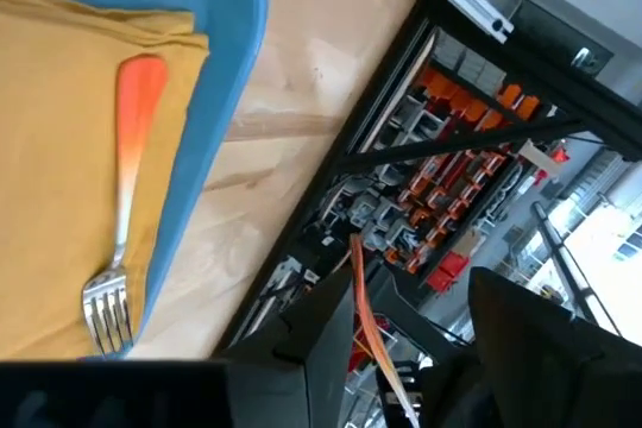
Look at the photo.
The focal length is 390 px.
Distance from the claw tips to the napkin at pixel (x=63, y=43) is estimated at 149 mm.
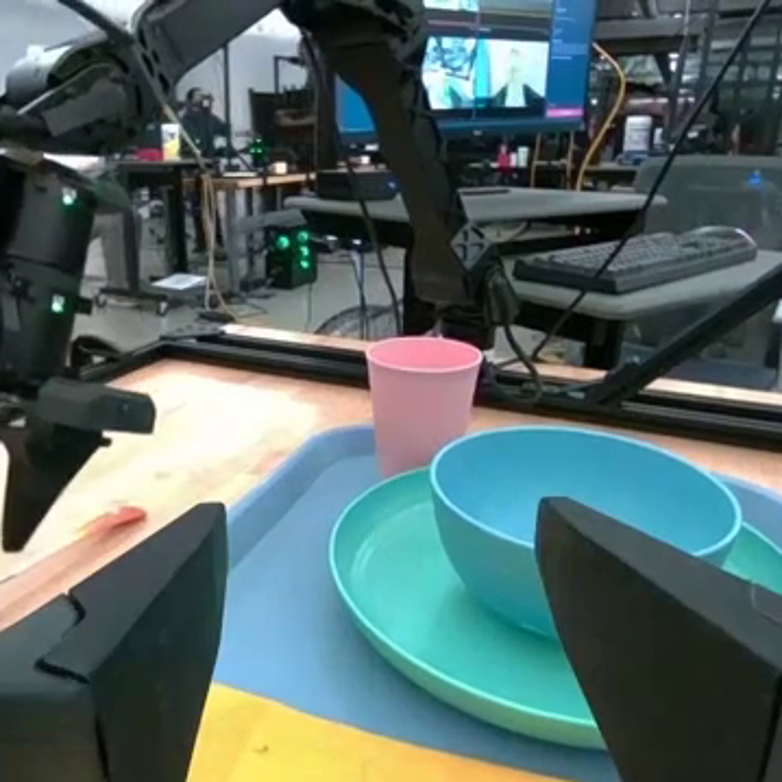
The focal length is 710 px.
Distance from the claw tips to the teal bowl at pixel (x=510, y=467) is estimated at 344 mm.
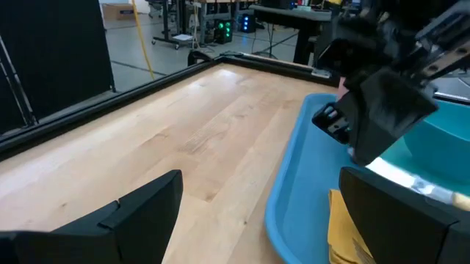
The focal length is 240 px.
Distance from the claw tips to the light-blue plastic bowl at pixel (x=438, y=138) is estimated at 295 mm.
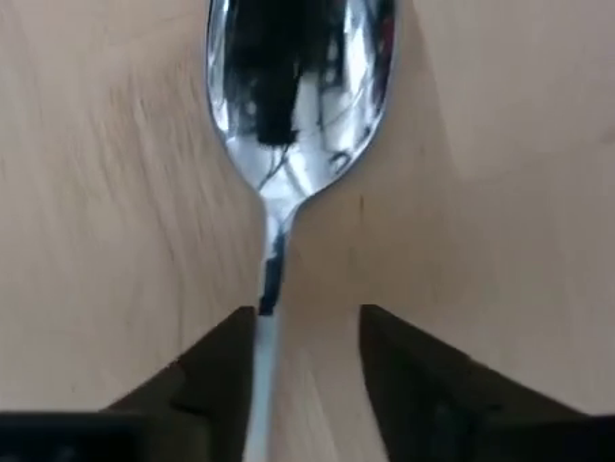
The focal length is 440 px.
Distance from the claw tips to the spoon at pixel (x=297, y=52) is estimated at 62 mm.
